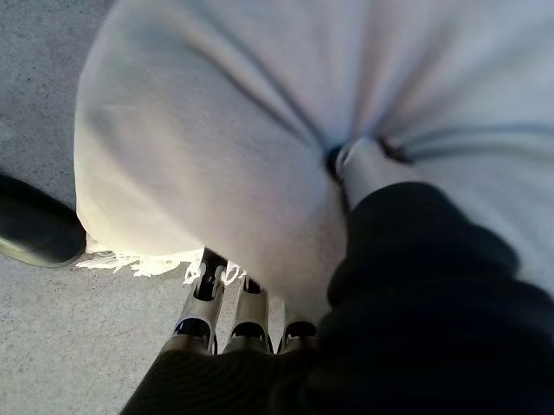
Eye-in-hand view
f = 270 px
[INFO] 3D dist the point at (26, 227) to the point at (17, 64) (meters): 0.171
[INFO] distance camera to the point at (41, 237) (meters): 0.260
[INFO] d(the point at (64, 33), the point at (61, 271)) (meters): 0.259
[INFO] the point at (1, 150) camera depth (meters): 0.258
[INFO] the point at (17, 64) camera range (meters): 0.269
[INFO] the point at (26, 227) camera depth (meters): 0.255
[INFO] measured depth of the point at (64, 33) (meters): 0.289
